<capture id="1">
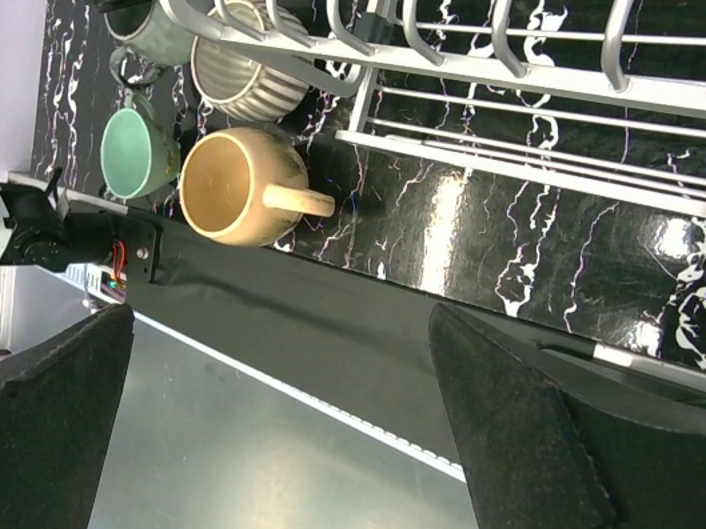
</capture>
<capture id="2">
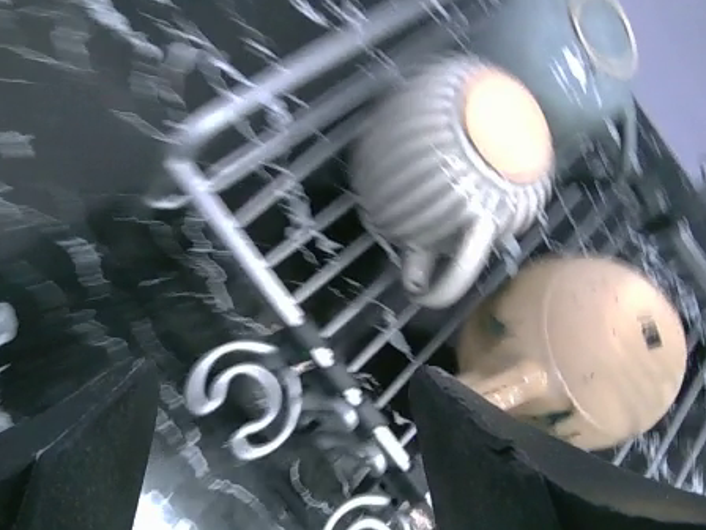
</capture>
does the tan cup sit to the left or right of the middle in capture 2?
right

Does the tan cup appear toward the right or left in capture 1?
left

